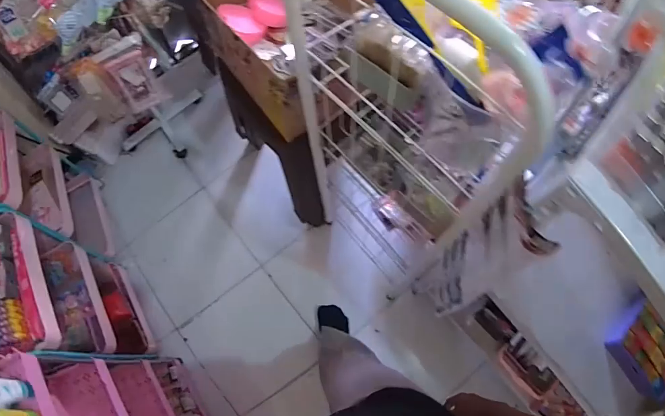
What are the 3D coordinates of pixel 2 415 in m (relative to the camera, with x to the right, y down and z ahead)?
(-0.525, 0.369, 0.458)

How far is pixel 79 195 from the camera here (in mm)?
1507

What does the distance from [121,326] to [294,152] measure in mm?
817

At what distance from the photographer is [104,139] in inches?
58.91

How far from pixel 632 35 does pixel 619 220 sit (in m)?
0.471

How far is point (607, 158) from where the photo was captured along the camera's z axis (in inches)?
15.42

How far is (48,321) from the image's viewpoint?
0.745 meters

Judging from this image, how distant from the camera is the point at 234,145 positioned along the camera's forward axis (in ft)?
5.467

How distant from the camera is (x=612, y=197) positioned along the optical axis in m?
0.390

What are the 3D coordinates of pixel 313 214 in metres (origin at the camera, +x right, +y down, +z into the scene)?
(-0.063, 0.021, 1.365)

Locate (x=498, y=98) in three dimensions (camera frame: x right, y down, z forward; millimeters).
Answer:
(165, -103, 375)

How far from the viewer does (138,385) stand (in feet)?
3.403

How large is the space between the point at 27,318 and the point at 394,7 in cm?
96.9

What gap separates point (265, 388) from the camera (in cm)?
130.6

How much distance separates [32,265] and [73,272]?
0.301 metres

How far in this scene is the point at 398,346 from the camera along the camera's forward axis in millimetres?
1383

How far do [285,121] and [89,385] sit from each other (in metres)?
0.782
